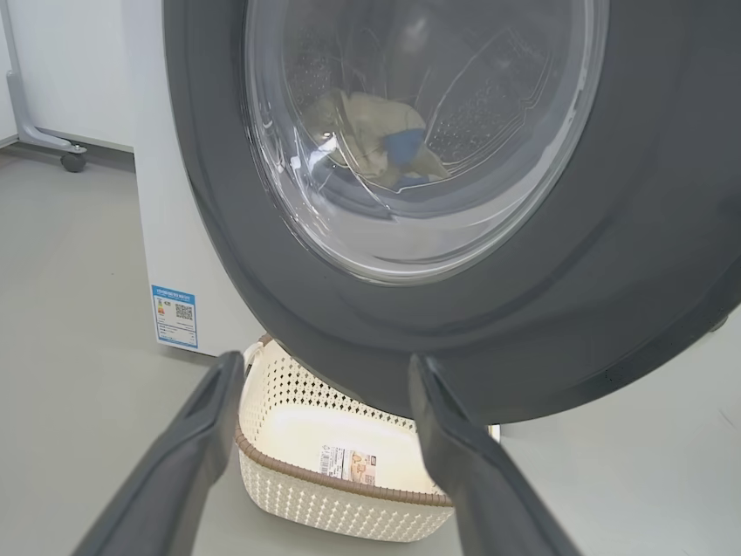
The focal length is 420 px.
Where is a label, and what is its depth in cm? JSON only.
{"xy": [346, 463], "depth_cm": 57.5}
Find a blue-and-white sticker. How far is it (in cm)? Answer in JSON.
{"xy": [175, 308], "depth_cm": 62.5}
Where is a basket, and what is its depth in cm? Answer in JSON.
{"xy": [308, 430], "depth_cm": 61.2}
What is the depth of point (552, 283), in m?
0.234
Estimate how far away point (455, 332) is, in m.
0.279
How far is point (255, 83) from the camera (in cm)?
42.3
